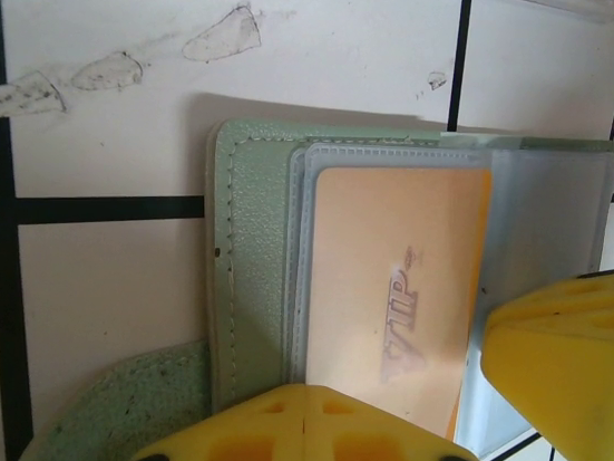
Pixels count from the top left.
The distance from the camera to the flat grey-green bifold card holder at (255, 266) is 8.3 cm.
Comparing the thin orange plastic card at (400, 299) and pixel (191, 44), the more distant object is the thin orange plastic card at (400, 299).
Straight-line distance, the thin orange plastic card at (400, 299) to pixel (237, 419): 5.0 cm.
The distance from the camera to pixel (292, 130) exceeds that to pixel (19, 76) by 2.3 cm.
As far as I can tell, pixel (117, 447) is 7.6 cm from the camera.
From where the picture was taken, pixel (175, 195) is about 7.6 cm away.
